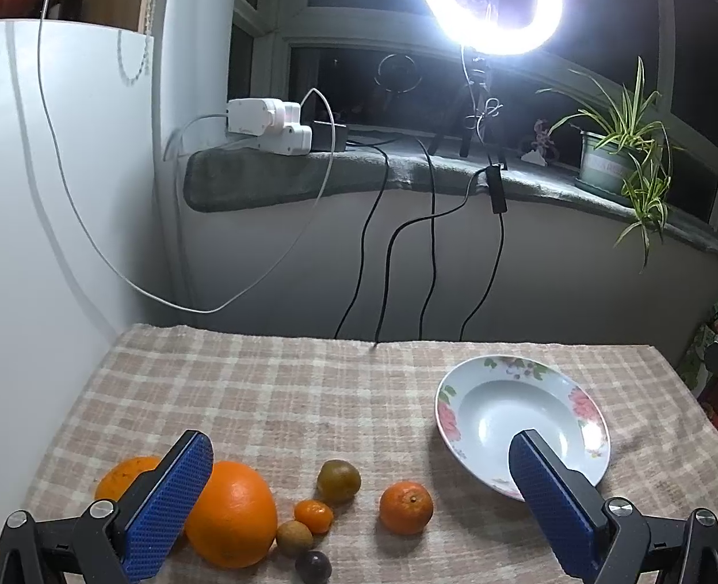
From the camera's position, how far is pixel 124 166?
1.187 feet

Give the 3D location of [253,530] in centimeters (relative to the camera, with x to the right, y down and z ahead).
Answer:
(-6.2, 13.5, 16.3)

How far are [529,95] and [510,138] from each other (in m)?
0.19

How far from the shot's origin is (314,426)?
0.30m

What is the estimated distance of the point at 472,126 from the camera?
0.48 metres

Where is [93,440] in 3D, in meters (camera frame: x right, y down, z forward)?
(-0.251, 0.130, 0.240)

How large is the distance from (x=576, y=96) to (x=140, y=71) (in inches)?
53.11

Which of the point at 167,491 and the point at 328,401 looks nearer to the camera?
the point at 167,491

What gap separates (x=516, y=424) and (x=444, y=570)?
6.55 inches

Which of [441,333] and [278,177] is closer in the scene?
[278,177]

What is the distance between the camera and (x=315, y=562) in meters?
0.17

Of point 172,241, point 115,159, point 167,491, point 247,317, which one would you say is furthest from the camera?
point 247,317

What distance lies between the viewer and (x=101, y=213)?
1.075ft

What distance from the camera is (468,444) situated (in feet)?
0.89

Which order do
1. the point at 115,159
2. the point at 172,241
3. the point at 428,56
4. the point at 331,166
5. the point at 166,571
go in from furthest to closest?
the point at 428,56, the point at 172,241, the point at 331,166, the point at 115,159, the point at 166,571

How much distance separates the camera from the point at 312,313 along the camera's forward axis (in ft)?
1.83

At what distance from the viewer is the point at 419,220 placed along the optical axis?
494 millimetres

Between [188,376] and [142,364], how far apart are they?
0.07 meters

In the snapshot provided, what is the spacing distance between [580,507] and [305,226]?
18.63 inches

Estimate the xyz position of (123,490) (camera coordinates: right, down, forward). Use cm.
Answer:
(-15.1, 12.0, 16.0)

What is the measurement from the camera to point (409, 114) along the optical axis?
1.12m

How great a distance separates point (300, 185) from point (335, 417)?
307 millimetres

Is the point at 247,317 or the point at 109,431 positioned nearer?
the point at 109,431
